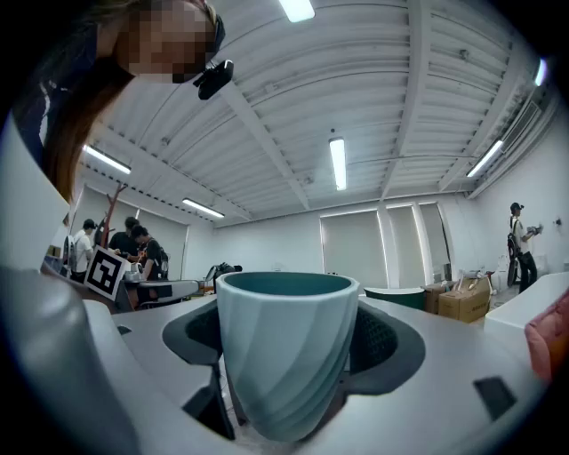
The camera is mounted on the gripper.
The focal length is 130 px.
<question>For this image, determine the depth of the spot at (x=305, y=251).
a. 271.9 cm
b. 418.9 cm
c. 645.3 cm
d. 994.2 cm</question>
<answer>b. 418.9 cm</answer>
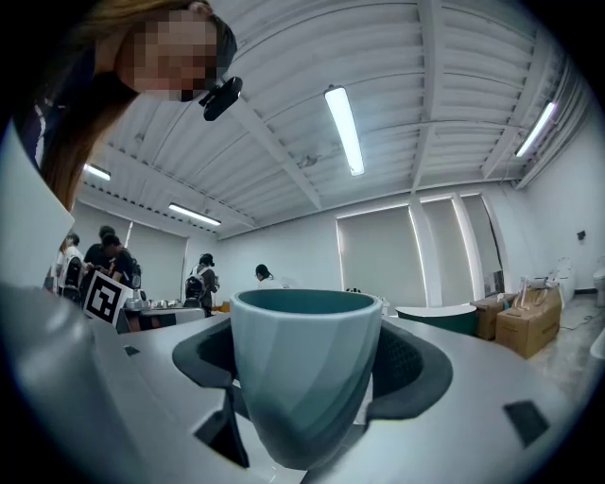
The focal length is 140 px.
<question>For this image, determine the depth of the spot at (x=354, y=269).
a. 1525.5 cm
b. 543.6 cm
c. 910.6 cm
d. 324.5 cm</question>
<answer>d. 324.5 cm</answer>
